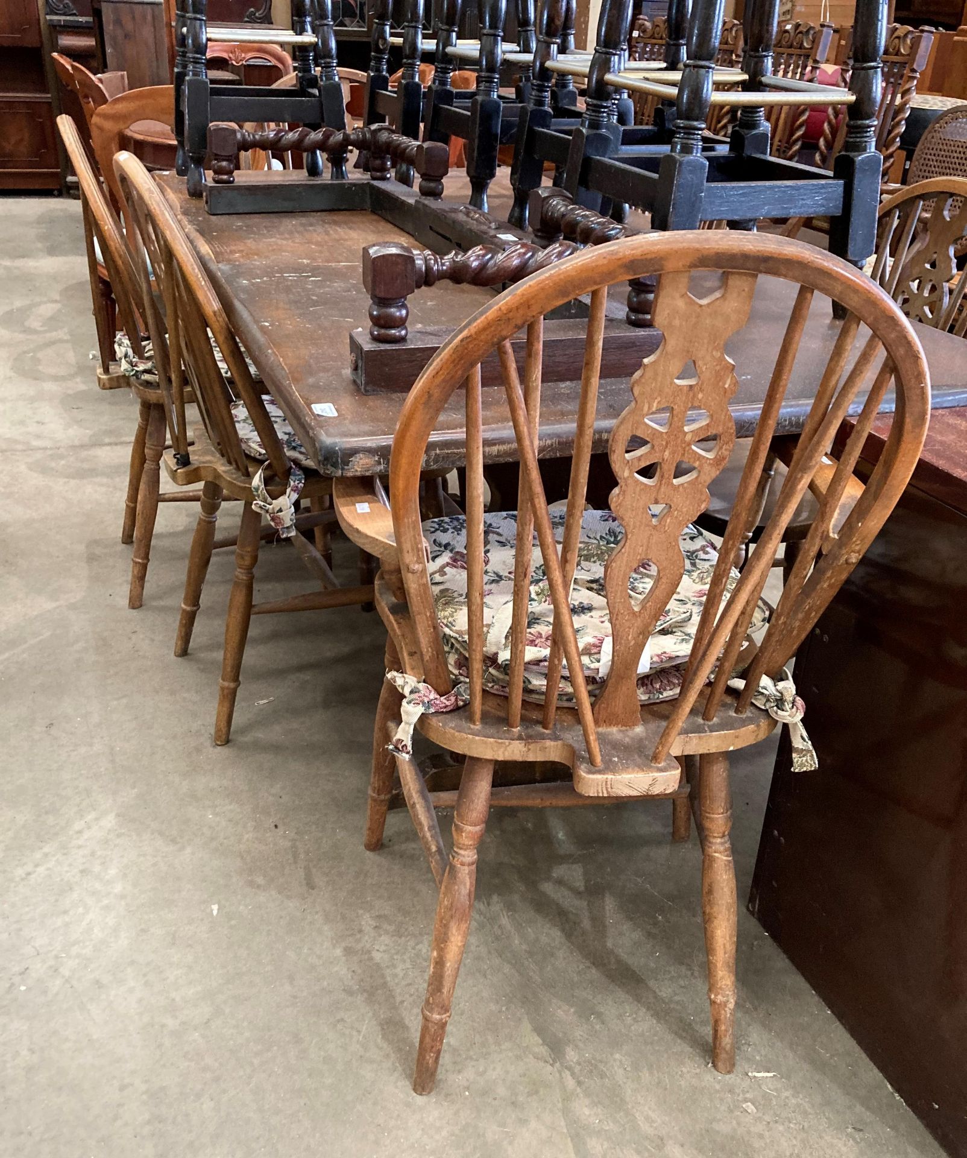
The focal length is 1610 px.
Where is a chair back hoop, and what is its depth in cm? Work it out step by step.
Location: (668, 462)
Opposite edges: (423, 675), (877, 286)
Size in the image = √((877 − 423)² + (675 − 286)²) = 598 px
Actual size ≈ 54.2 cm
Depth = focal length × actual size / size in the image = 1610 × 54.2 / 598 = 145.9 cm
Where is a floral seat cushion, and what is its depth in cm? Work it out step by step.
Location: (583, 604)
Opposite edges: (432, 590), (759, 626)
Size in the image = √((759 − 432)² + (626 − 590)²) = 329 px
Actual size ≈ 36.3 cm
Depth = focal length × actual size / size in the image = 1610 × 36.3 / 329 = 177.6 cm
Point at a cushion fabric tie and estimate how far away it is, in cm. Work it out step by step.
Location: (785, 715)
Opposite edges: (762, 677), (815, 769)
Size in the image = √((815 − 762)² + (769 − 677)²) = 106 px
Actual size ≈ 11.2 cm
Depth = focal length × actual size / size in the image = 1610 × 11.2 / 106 = 170.1 cm
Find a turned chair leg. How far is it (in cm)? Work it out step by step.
Location: (453, 916)
Opposite edges: (423, 1092), (478, 759)
Size in the image = √((478 − 423)² + (1092 − 759)²) = 338 px
Actual size ≈ 36.8 cm
Depth = focal length × actual size / size in the image = 1610 × 36.8 / 338 = 175.3 cm
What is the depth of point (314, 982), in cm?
193.7
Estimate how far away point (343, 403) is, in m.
1.683
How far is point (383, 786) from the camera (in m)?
2.093
